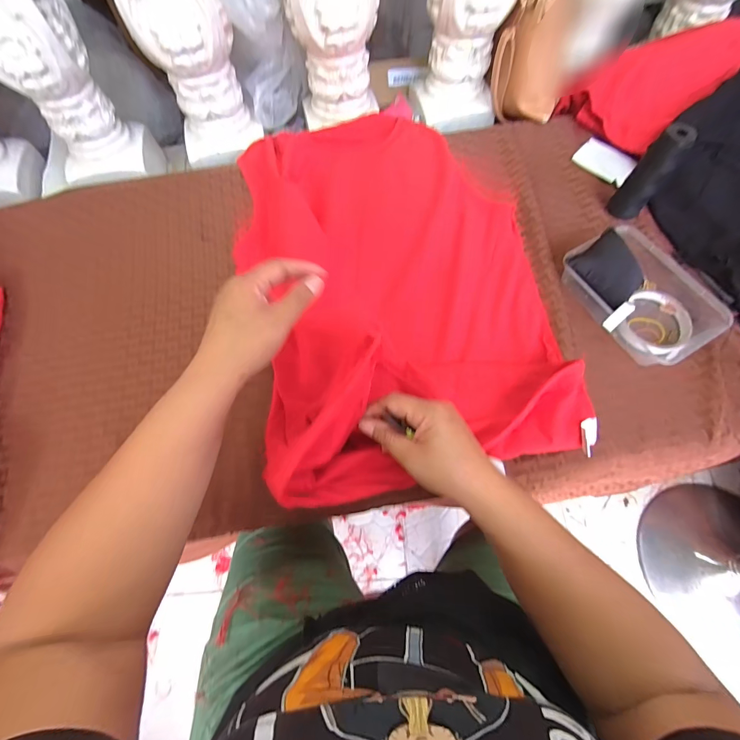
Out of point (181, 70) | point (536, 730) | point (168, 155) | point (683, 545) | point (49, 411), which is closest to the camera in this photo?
point (536, 730)

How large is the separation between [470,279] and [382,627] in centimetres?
38.8

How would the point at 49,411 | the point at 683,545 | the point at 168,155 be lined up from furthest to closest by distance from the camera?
the point at 683,545 > the point at 168,155 > the point at 49,411

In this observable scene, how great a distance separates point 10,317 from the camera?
0.45m

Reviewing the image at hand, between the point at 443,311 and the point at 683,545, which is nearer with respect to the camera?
the point at 443,311

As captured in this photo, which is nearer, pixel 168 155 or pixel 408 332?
pixel 408 332

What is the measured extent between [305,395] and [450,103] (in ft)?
1.92

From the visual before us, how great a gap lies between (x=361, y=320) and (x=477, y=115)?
1.550 feet

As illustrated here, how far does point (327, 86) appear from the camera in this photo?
56.1cm

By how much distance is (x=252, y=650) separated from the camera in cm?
38.7

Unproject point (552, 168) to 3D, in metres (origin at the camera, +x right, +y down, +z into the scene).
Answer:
(0.278, -0.306, 0.550)

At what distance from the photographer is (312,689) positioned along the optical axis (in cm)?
25.7

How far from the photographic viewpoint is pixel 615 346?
0.44 metres

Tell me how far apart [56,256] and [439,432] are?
54.2 cm

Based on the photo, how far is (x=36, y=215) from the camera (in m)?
0.51

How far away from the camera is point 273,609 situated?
412mm

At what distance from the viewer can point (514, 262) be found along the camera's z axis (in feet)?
1.57

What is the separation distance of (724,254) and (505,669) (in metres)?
0.57

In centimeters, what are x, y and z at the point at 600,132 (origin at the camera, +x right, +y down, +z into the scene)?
(36.5, -37.5, 57.1)

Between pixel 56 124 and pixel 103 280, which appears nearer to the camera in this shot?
pixel 103 280

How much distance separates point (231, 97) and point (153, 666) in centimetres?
118.9

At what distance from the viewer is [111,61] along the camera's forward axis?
2.342 ft

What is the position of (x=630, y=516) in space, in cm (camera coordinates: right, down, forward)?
(69.1, 39.0, 96.0)
